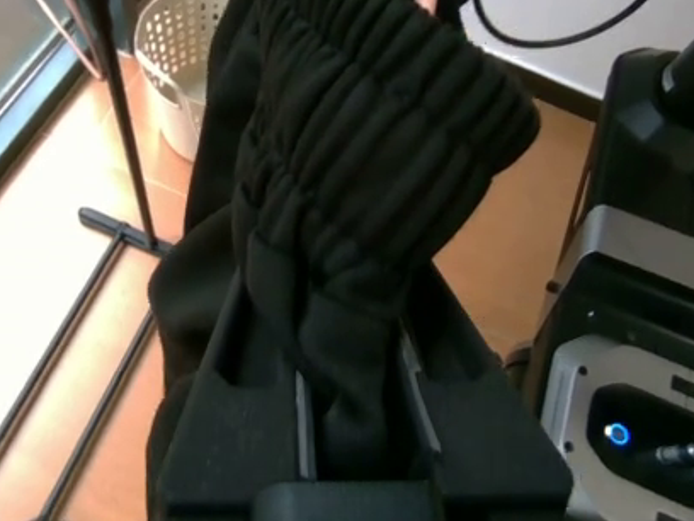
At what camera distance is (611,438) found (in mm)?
451

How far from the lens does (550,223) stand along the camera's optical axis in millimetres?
1634

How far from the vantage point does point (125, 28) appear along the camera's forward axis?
1.522 m

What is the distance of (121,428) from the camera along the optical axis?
1.205 metres

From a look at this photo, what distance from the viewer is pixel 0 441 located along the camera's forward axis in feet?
3.724

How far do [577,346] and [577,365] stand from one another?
0.019 metres

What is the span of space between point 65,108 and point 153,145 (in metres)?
0.283

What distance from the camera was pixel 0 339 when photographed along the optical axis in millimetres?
1218

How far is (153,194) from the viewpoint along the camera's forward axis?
4.756ft

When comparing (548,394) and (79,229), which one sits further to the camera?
(79,229)

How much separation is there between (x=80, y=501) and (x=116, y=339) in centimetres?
35.6

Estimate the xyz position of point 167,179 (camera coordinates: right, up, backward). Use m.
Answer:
(-0.498, 0.224, -1.476)

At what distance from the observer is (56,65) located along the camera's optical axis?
1490mm

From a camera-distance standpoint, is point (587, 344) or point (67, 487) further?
point (67, 487)

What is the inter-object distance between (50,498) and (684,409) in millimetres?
1175

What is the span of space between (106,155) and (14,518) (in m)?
0.910

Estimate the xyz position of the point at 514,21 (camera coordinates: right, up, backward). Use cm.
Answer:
(49.1, 71.0, -166.4)

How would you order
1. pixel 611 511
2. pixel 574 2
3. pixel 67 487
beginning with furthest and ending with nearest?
pixel 574 2
pixel 67 487
pixel 611 511

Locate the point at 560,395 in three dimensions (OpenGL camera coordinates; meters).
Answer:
(0.165, -0.106, -0.453)

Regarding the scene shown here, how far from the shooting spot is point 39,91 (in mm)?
1446

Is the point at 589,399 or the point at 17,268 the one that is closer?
the point at 589,399

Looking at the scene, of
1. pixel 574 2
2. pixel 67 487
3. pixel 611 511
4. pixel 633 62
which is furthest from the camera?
pixel 574 2

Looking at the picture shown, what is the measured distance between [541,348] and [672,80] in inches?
11.21
